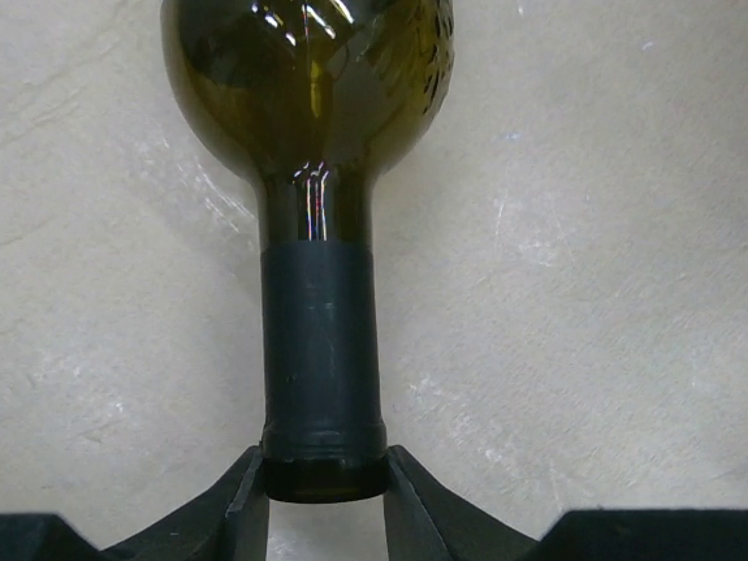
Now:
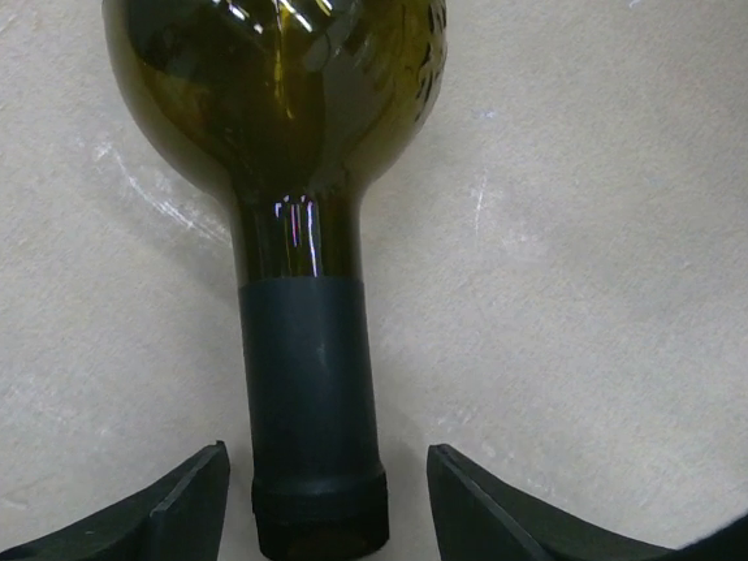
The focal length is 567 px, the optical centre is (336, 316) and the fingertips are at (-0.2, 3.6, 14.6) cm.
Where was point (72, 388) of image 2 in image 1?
[144, 348]
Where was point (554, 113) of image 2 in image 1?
[571, 138]
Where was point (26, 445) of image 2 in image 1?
[103, 393]
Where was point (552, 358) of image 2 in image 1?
[557, 350]
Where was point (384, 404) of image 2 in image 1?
[405, 377]
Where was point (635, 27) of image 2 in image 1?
[647, 67]
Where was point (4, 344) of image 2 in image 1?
[92, 307]
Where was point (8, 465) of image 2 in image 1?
[87, 408]
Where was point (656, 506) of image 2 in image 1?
[643, 488]
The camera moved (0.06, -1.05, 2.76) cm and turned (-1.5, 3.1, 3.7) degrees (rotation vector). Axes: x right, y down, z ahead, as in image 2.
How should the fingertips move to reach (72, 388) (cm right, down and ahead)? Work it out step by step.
Match in image 1: (144, 348)
Lens distortion: small
Corrected for the turn = (144, 348) rotated by (1.5, -3.1, -3.7) degrees = (112, 347)
Disparity in y = 347 - 388 = -41 px
Pixels from centre = 347 - 316 = 31 px
Depth = (focal length × move down - pixels from centre × move ahead) / disparity = (567 × (-1.05) - 31 × 2.76) / (-41) = (-595.35 - 85.56) / (-41) = -680.91 / (-41) = 16.6 cm
Right of the camera = (x - centre x) × depth / focal length = (72 - 336) × 16.6 / 567 = -7.7 cm
Down from the camera = (y - centre y) × depth / focal length = (388 - 316) × 16.6 / 567 = 2.1 cm
From the fingertips = (right, down, depth) - fingertips = (-7.7, 2.1, 16.6) - (-0.2, 3.6, 14.6) = (-7.5, -1.5, 2.0) cm
Would the fingertips close on that exact spot? no
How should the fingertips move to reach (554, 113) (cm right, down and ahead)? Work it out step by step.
Match in image 1: (571, 138)
Lens distortion: small
Corrected for the turn = (571, 138) rotated by (1.5, -3.1, -3.7) degrees = (526, 112)
Disparity in x = 526 - 554 = -28 px
Pixels from centre = 526 - 336 = 190 px
Depth = (focal length × move right - pixels from centre × move ahead) / disparity = (567 × 0.06 - 190 × 2.76) / (-28) = (34.02 - 524.4) / (-28) = -490.38 / (-28) = 17.5 cm
Right of the camera = (x - centre x) × depth / focal length = (554 - 336) × 17.5 / 567 = 6.7 cm
Down from the camera = (y - centre y) × depth / focal length = (113 - 316) × 17.5 / 567 = -6.3 cm
From the fingertips = (right, down, depth) - fingertips = (6.7, -6.3, 17.5) - (-0.2, 3.6, 14.6) = (6.9, -9.9, 2.9) cm
Would the fingertips close on that exact spot? no
